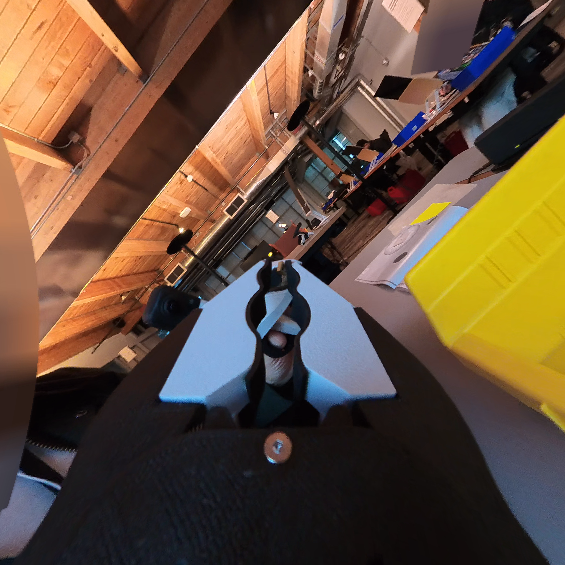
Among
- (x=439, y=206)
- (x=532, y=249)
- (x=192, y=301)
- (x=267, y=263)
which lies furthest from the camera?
(x=439, y=206)

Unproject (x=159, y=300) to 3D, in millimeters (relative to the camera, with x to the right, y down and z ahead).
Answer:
(-126, 18, 244)

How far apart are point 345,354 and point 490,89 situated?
105.75 inches

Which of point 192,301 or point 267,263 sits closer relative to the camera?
point 267,263

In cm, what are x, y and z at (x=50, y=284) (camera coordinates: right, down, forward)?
(-312.0, 3.0, 318.4)

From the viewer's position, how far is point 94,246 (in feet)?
10.71

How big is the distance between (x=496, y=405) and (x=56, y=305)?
4659 millimetres

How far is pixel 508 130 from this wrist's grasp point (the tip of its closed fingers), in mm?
487

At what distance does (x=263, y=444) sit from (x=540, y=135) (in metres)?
0.57

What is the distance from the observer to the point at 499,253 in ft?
0.51

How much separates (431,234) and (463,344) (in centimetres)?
30.7

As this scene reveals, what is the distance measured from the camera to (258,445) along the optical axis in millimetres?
51

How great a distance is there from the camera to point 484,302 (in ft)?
0.51

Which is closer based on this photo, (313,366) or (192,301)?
(313,366)

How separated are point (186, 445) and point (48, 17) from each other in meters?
3.31

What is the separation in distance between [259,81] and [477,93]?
424.0cm

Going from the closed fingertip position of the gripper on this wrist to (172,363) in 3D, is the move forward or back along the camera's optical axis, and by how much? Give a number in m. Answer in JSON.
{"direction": "back", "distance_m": 0.080}

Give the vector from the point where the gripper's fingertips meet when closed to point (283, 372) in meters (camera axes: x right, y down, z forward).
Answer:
(0.003, 0.117, 0.121)

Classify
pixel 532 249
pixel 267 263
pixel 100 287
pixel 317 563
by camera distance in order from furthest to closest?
pixel 100 287 → pixel 532 249 → pixel 267 263 → pixel 317 563

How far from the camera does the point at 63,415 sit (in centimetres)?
27.6

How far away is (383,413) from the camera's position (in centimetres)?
6.0

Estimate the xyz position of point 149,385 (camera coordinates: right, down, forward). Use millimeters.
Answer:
(-38, 29, 67)

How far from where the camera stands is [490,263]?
0.15m

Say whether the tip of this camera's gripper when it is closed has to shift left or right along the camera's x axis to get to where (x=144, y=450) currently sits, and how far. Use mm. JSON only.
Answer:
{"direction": "left", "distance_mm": 29}

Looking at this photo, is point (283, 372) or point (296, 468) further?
point (283, 372)

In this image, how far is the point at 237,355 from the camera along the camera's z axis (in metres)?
0.07

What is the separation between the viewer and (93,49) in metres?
2.23
